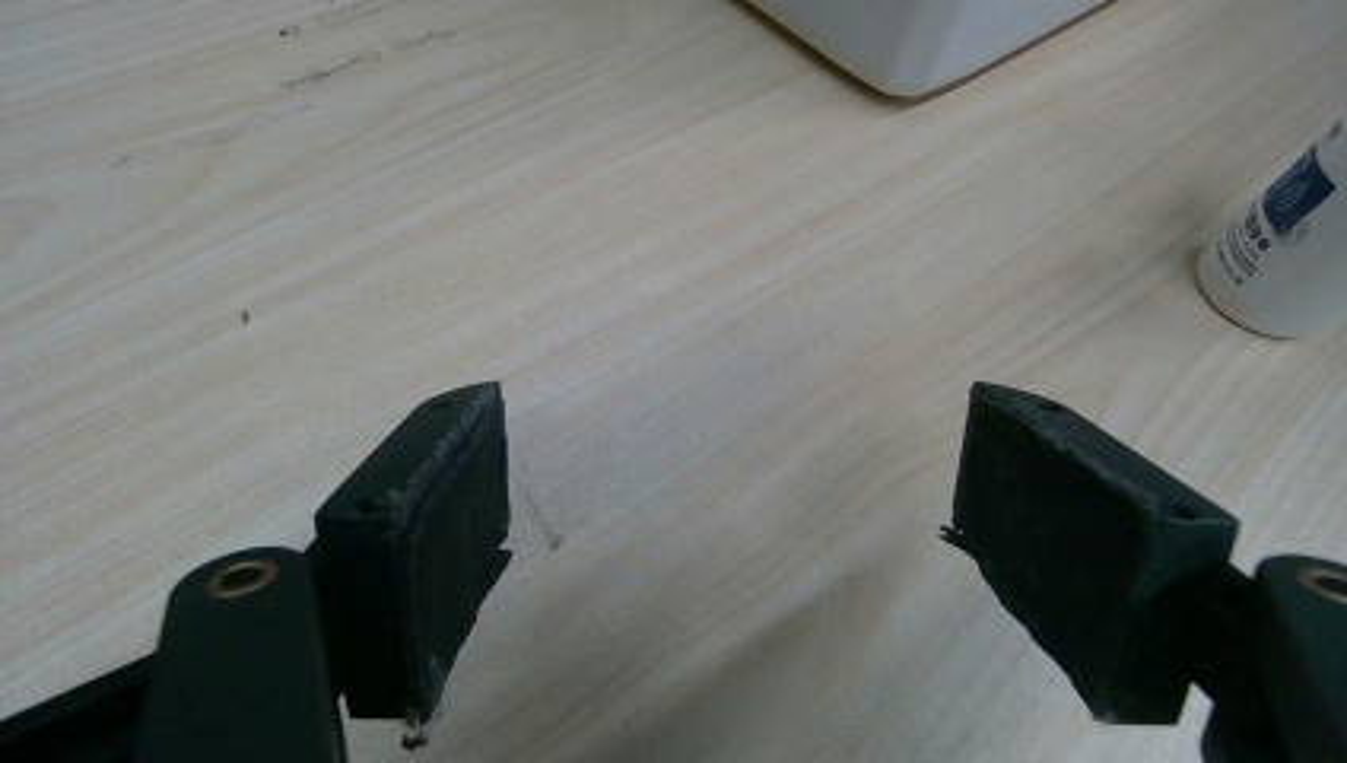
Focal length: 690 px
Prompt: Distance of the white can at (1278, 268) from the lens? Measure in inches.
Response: 6.1 inches

